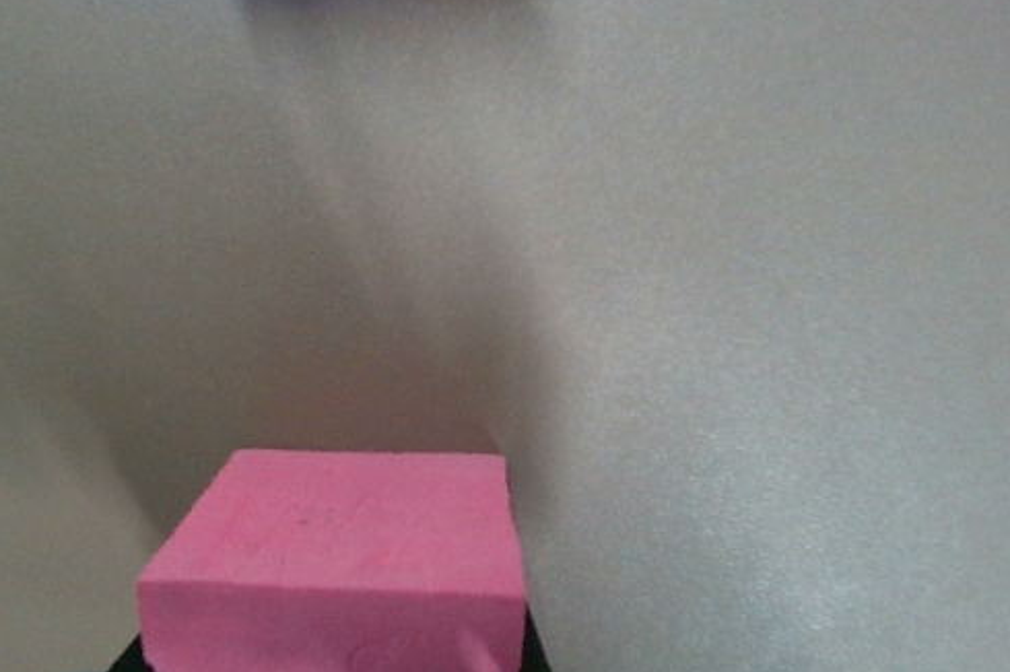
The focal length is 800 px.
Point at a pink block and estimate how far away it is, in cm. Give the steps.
Pixel: (332, 602)
Opposite edges: (145, 648), (520, 648)
Apparent size = 520 - 145 = 375 px
Physical size: about 5.8 cm
Depth = focal length * physical size / apparent size = 800 * 5.8 / 375 = 12.4 cm
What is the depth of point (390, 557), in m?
0.129
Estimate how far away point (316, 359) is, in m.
0.175
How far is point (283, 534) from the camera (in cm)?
13.7
